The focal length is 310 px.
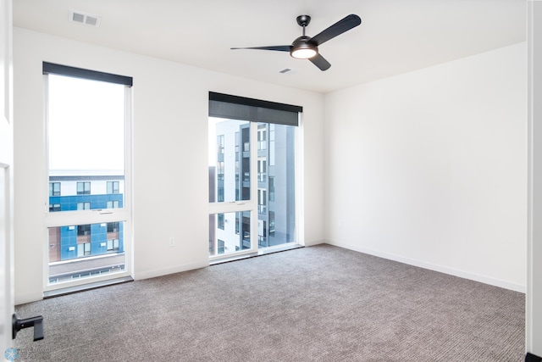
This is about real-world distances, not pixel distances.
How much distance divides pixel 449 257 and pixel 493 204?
0.85 meters

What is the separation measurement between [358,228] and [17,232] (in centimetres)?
442

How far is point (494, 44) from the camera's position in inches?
132

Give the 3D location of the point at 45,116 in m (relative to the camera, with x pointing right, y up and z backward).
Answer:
(-2.40, 0.69, -3.32)

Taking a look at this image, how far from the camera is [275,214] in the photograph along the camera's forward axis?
17.6 ft

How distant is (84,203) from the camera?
3.54 m

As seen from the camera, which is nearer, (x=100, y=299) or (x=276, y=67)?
(x=100, y=299)

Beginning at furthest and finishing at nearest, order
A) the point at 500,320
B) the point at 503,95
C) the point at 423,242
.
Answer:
the point at 423,242
the point at 503,95
the point at 500,320

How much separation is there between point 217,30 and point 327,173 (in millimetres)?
3262

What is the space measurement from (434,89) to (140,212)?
4058mm

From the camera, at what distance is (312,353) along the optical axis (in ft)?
7.37

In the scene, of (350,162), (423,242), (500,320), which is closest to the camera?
(500,320)

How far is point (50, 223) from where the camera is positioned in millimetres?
3314

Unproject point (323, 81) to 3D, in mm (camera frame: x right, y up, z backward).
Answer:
(812, 1545, -4859)

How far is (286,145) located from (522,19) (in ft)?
11.3

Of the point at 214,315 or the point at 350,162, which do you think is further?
the point at 350,162

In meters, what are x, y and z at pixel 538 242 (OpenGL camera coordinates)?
(0.44, -0.10, -0.51)

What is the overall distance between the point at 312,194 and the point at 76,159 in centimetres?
358

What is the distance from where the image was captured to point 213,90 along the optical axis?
4.36 meters

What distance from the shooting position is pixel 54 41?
10.6 feet

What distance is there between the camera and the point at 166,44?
3438mm

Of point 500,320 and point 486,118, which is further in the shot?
point 486,118

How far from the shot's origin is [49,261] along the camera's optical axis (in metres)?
3.39
